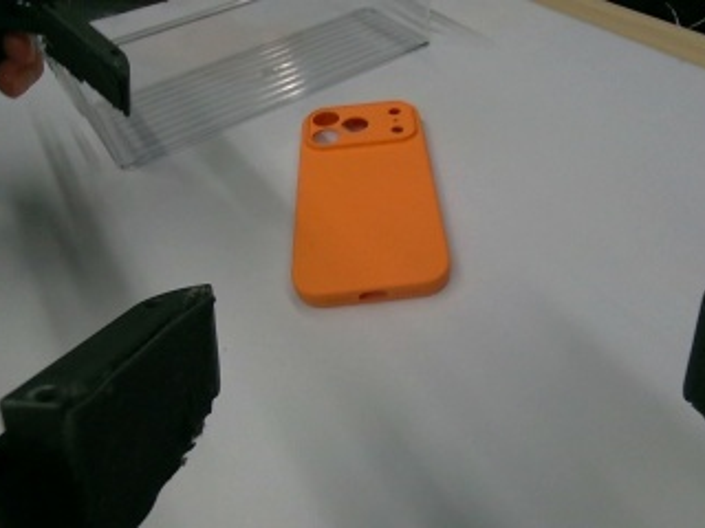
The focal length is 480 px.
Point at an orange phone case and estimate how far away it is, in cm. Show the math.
Location: (369, 232)
Edges: (297, 210), (435, 195)
Size in pixels = √((435 - 297)² + (210 - 195)²) = 139 px
Real size ≈ 7.4 cm
Distance = focal length × real size / size in pixels = 480 × 7.4 / 139 = 25.6 cm
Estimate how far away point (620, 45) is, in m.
0.371
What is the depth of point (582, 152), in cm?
28.8
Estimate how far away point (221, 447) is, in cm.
18.6
